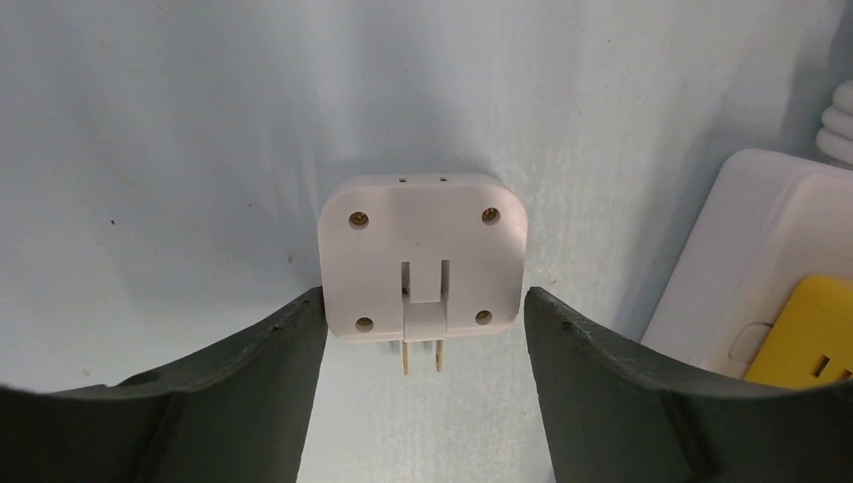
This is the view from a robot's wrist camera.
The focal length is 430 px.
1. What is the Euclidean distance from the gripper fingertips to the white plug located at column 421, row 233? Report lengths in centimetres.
My estimate: 3.0 cm.
